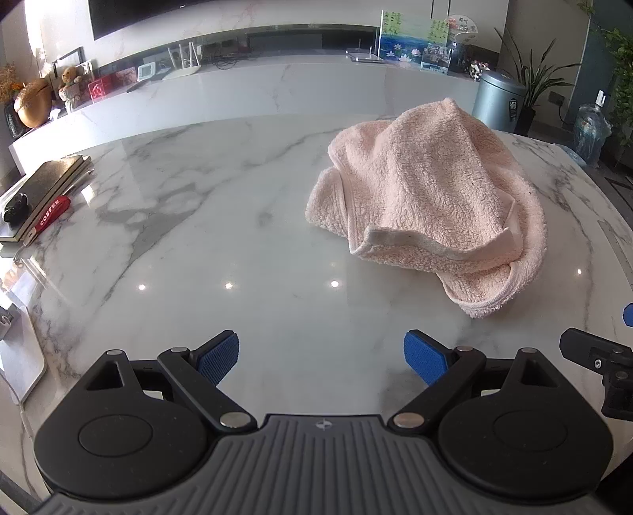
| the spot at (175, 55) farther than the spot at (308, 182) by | 33.1 inches |
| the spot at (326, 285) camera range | 9.0 inches |
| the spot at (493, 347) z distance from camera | 7.5 inches |
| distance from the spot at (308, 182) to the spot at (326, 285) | 5.4 inches |
